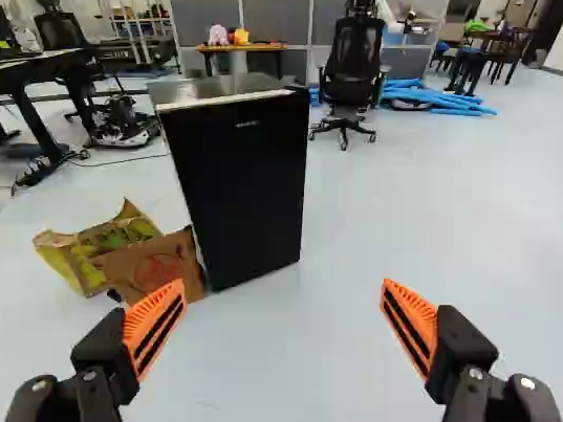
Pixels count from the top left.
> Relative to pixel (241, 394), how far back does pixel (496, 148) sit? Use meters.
roughly 1.607 m
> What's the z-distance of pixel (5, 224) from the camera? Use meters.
roughly 1.530 m
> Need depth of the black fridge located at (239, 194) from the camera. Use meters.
roughly 0.875 m
